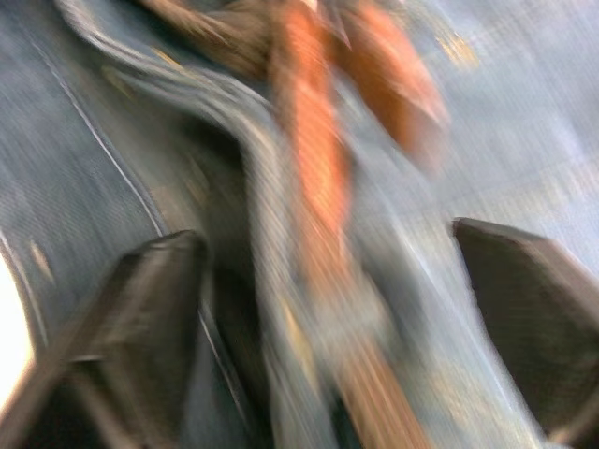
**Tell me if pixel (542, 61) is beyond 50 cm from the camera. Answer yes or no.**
No

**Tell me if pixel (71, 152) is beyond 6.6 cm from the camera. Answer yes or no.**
Yes

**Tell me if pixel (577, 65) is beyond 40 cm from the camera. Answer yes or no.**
No

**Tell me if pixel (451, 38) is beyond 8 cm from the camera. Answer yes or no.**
Yes

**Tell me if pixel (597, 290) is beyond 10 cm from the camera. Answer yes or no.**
No

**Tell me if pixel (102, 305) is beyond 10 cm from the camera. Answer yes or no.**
No

